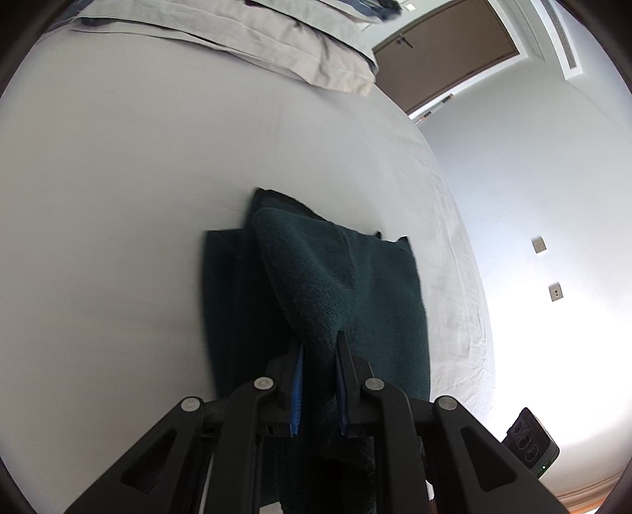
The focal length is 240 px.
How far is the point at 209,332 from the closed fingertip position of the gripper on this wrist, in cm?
8.5

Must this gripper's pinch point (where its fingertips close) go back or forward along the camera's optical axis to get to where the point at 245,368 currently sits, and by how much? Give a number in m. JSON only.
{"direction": "forward", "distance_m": 0.025}

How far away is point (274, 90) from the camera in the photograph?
336 millimetres

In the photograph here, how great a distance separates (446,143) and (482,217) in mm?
884

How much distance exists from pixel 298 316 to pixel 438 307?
0.43m

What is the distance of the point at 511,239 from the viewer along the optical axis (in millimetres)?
1229

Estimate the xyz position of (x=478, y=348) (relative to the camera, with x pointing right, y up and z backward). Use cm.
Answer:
(46.3, -21.3, -55.1)

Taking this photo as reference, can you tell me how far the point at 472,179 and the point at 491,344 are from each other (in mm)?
1486

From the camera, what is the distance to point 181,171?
0.625 ft

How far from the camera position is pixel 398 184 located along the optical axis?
0.52 metres

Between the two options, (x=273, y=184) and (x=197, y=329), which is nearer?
(x=197, y=329)

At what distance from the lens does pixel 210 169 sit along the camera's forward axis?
21.3 centimetres

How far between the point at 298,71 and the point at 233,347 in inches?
20.02

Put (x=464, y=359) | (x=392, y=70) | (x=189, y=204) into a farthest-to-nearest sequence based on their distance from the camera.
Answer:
(x=392, y=70) > (x=464, y=359) > (x=189, y=204)

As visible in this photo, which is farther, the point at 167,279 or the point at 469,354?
the point at 469,354

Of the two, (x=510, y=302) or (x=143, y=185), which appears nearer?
(x=143, y=185)

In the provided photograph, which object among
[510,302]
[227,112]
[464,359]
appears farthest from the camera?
[510,302]

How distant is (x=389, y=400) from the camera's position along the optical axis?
0.07 meters

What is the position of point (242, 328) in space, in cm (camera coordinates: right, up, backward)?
(-5.1, -3.9, -16.4)

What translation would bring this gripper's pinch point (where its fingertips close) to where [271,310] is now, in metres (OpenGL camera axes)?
(-0.030, 0.009, -0.034)

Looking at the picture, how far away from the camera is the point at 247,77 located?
0.30 meters

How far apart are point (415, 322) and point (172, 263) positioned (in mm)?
248

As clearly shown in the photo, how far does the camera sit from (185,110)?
20.9cm

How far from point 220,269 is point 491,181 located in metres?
1.99

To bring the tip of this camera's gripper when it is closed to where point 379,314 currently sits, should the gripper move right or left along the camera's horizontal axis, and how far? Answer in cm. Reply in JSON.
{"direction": "right", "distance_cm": 5.9}

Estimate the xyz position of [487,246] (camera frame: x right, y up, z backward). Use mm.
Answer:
(1187, 185, -1363)

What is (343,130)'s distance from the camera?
0.44 meters
